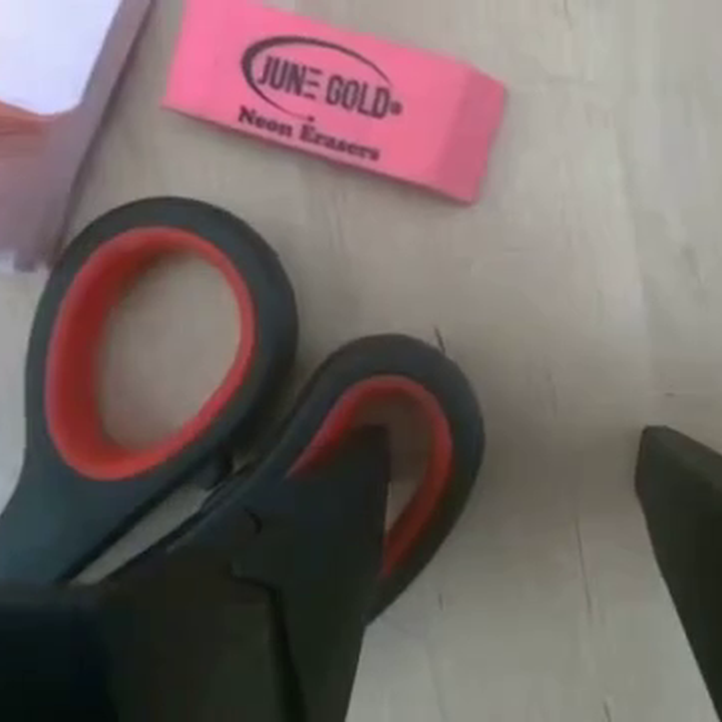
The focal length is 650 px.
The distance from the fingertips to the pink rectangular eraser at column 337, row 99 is 2.5 in.
